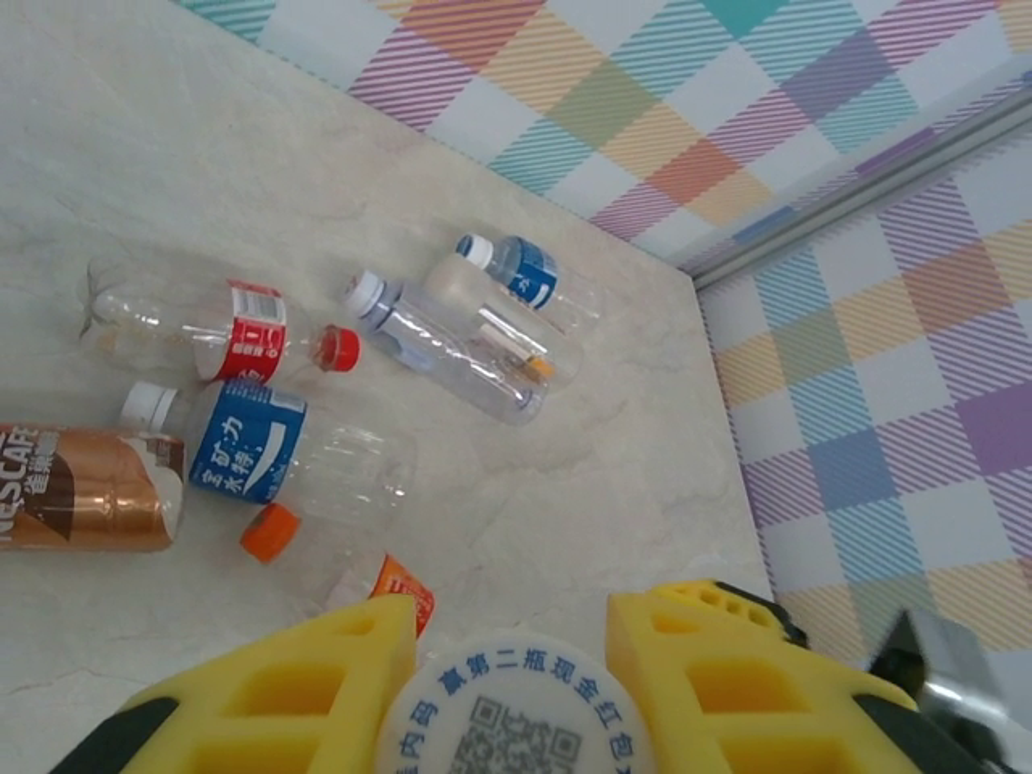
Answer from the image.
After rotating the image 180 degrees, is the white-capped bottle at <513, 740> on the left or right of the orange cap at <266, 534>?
left
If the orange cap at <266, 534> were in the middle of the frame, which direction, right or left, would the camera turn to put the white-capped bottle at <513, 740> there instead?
right
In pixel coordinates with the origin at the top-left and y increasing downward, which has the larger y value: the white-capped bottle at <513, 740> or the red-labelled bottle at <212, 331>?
the white-capped bottle
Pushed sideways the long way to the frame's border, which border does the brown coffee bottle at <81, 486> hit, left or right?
right
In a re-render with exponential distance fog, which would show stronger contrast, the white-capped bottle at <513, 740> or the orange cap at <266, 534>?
the white-capped bottle
